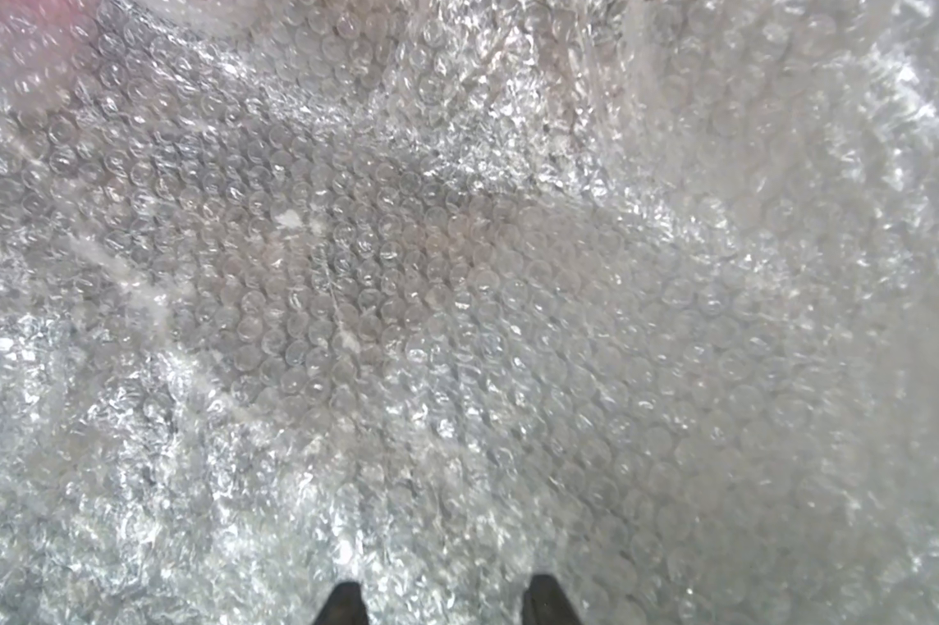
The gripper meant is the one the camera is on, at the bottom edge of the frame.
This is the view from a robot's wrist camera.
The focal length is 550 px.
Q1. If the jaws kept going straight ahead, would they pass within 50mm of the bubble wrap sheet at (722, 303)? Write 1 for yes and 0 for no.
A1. 0

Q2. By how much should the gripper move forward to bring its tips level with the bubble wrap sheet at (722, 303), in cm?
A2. 9.1cm

